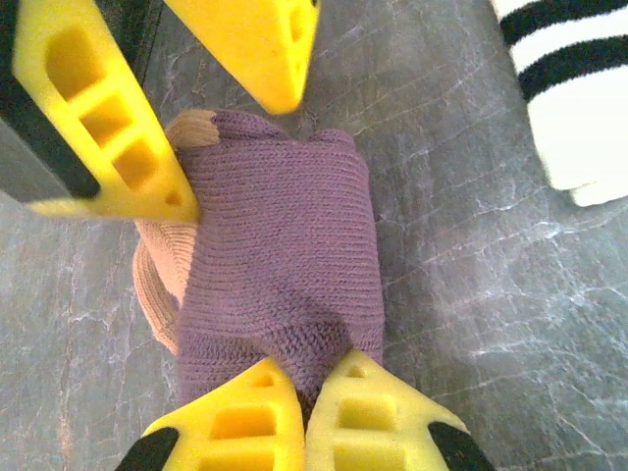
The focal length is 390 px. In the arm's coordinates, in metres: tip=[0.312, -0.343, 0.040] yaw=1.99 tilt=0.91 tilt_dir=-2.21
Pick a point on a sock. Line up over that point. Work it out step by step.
Sock: pixel (567, 44)
Spot straight below the gripper: (365, 375)
Offset right in the picture ≈ 0.066 m
Offset up in the picture ≈ 0.078 m
Picture right, in the arm's axes = (cos(yaw), sin(yaw)) = (cos(1.99), sin(1.99)) = (-0.407, 0.913)
Picture up, in the arm's axes = (-sin(yaw), cos(yaw)) = (-0.913, -0.407)
Move = offset right × picture right + offset up × picture up = 0.066 × (-0.407, 0.913) + 0.078 × (-0.913, -0.407) = (-0.098, 0.029) m
Goal = tip + move = (0.312, -0.343) + (-0.098, 0.029) = (0.214, -0.314) m
Distance to move = √((-0.098)² + 0.029²) = 0.102 m
Lined up to begin with (within 0.02 m)? 0.102 ≥ 0.02, so no
